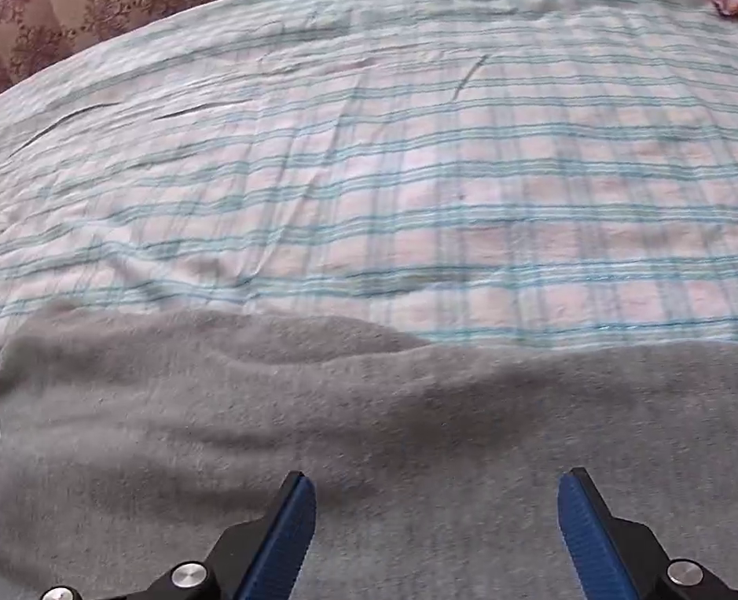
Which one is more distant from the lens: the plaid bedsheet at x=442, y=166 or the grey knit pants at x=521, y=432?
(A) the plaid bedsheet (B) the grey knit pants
(A)
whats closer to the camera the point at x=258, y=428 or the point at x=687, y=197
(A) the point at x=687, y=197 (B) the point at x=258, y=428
(B)
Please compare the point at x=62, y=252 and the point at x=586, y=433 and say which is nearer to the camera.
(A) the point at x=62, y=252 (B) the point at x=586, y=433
(B)
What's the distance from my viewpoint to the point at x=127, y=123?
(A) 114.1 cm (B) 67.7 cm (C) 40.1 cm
(C)
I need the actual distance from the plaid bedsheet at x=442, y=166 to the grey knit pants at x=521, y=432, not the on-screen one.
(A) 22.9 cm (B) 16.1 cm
(B)
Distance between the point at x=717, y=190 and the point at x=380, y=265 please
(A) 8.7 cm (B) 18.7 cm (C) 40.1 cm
(B)
